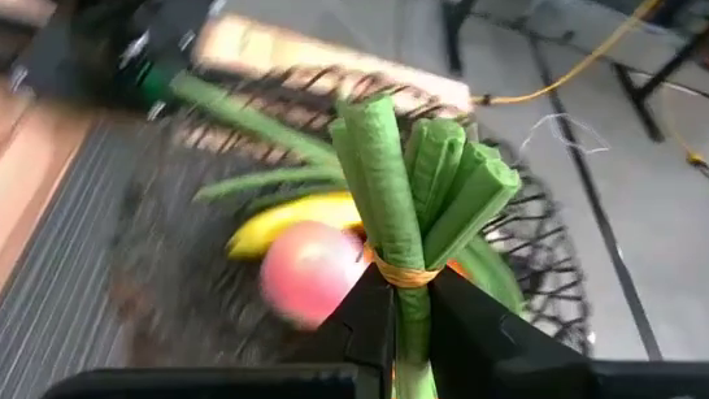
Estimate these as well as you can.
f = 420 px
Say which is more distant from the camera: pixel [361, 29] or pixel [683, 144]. pixel [683, 144]
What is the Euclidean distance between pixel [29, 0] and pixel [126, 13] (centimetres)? 16.3 cm
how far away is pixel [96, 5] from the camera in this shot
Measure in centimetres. 33.1 cm
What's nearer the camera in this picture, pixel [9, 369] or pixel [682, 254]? pixel [9, 369]
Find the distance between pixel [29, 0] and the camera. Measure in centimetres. 43.3 cm
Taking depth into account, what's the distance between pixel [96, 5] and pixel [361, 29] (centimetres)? 201.1 cm
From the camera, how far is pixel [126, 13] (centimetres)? 35.6 cm
